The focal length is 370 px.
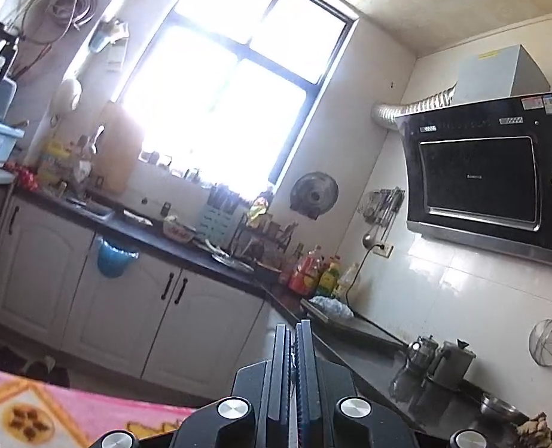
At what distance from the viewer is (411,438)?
0.062 metres

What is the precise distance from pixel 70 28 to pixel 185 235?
1.248 meters

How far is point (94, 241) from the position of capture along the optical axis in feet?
4.583

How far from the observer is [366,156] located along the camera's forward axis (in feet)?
7.849

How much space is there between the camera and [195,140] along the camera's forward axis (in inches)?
84.52

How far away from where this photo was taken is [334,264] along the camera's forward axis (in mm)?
2081

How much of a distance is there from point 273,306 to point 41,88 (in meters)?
1.542

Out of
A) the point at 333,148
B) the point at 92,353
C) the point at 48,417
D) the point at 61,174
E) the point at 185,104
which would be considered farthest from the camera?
the point at 333,148

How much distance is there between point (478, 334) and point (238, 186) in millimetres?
1563

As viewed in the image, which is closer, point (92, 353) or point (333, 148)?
point (92, 353)

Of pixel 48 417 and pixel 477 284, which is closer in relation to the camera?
pixel 48 417

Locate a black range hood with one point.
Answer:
(479, 181)

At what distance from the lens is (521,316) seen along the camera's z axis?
1080 mm

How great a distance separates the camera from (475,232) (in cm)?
133.9

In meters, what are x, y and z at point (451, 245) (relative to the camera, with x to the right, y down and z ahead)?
(0.798, 0.087, 1.551)

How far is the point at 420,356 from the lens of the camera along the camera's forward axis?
3.952 feet

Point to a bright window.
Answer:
(240,91)

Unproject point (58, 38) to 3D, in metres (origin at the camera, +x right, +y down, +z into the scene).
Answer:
(-1.023, -0.893, 1.359)

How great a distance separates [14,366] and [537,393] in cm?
198.9
